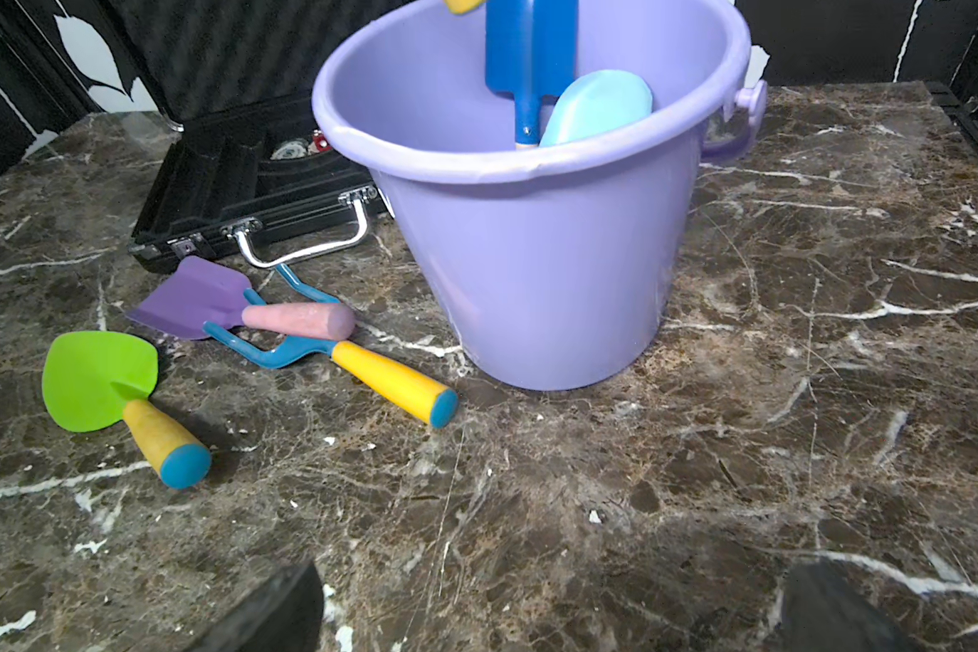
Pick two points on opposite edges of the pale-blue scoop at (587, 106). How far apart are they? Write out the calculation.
Actual size ≈ 6.7 cm
Edges: (549, 118), (648, 87)
Apparent size = √((648 − 549)² + (118 − 87)²) = 104 px
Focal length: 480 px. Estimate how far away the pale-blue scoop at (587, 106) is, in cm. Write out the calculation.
Depth = focal length × actual size ÷ apparent size = 480 × 6.7 ÷ 104 = 30.9 cm
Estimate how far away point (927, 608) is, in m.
0.22
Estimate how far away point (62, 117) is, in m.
0.72
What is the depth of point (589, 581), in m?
0.25
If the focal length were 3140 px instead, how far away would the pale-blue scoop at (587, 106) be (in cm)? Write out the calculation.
Depth = focal length × actual size ÷ apparent size = 3140 × 6.7 ÷ 104 = 202.3 cm
